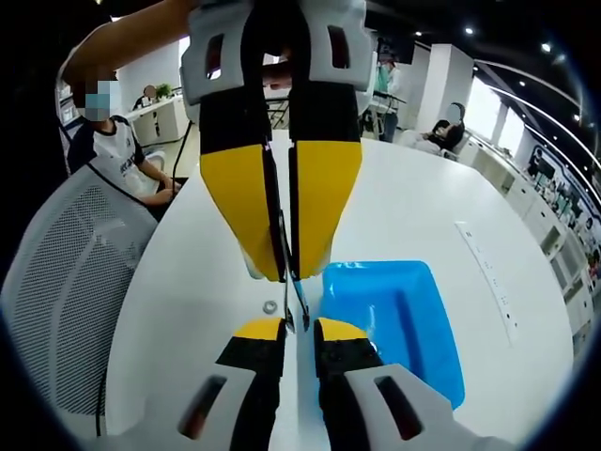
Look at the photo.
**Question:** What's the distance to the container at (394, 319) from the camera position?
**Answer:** Somewhere near 19.1 cm.

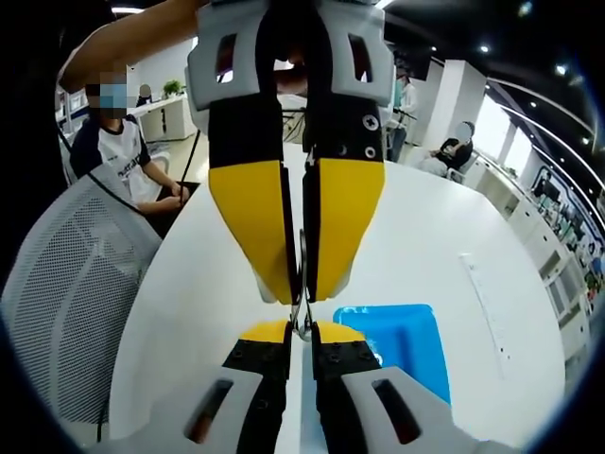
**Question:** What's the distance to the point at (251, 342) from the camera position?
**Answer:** Somewhere near 7.8 cm.

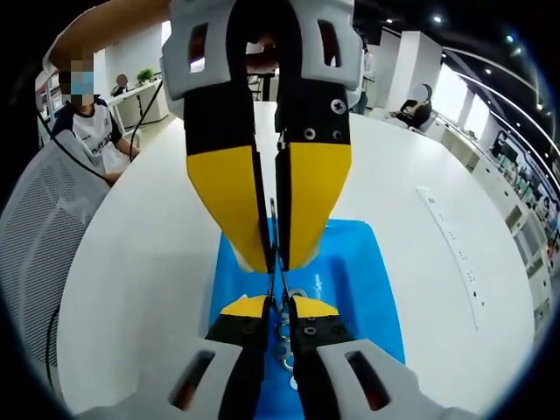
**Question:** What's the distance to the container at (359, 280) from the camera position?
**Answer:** Somewhere near 14.3 cm.

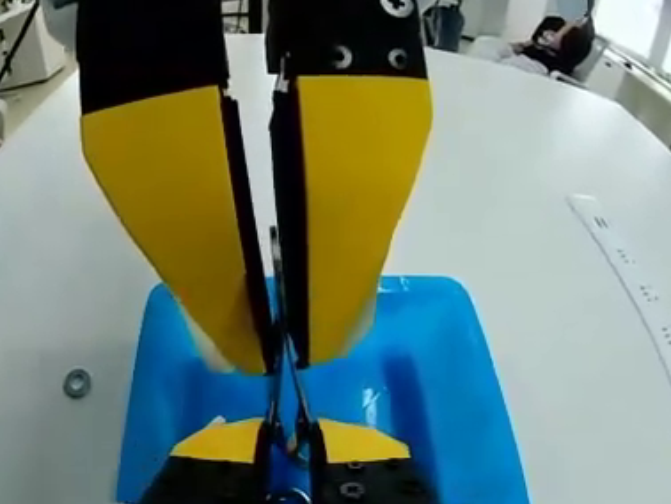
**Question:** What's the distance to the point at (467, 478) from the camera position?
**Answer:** Somewhere near 11.4 cm.

